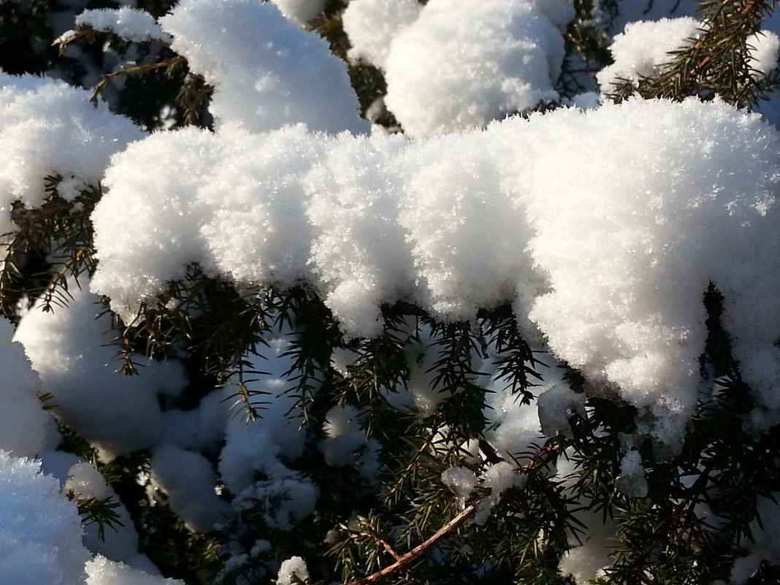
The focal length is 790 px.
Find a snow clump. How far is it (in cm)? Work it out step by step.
Location: (125, 23)
Endpoints: (78, 15), (171, 37)
Span in the image = sqrt((171 - 78)**2 + (37 - 15)**2) = 96 px
Actual span ~ 6.9 cm
Distance = focal length * actual span / span in the image = 790 * 6.9 / 96 = 56.8 cm
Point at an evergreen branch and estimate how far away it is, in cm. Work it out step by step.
Location: (90, 35)
Endpoints: (56, 38), (170, 44)
Span in the image = sqrt((170 - 56)**2 + (44 - 38)**2) = 114 px
Actual span ~ 8.0 cm
Distance = focal length * actual span / span in the image = 790 * 8.0 / 114 = 55.4 cm
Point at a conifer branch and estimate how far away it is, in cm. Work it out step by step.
Location: (133, 71)
Endpoints: (92, 89), (183, 57)
Span in the image = sqrt((183 - 92)**2 + (89 - 57)**2) = 96 px
Actual span ~ 6.7 cm
Distance = focal length * actual span / span in the image = 790 * 6.7 / 96 = 55.1 cm
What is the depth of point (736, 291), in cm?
39.1
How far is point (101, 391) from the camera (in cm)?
76.7
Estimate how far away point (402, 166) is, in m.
0.43
